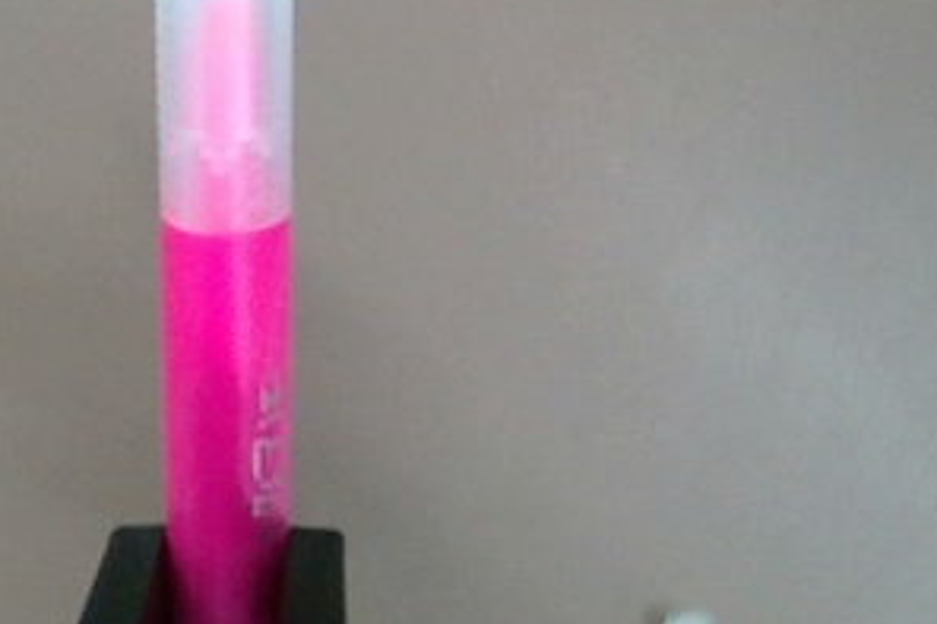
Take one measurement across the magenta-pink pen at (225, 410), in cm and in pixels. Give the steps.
Physical span ≈ 1.5 cm
Endpoints: (163, 410), (289, 410)
Apparent span = 289 - 163 = 126 px
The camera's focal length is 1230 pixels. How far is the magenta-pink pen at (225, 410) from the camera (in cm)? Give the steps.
Depth = focal length * physical span / apparent span = 1230 * 1.5 / 126 = 14.6 cm
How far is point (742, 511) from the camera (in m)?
0.415
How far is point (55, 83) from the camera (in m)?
0.358
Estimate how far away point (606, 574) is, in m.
0.411
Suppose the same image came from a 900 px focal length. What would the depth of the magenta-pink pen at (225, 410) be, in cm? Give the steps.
Depth = focal length * physical span / apparent span = 900 * 1.5 / 126 = 10.7 cm
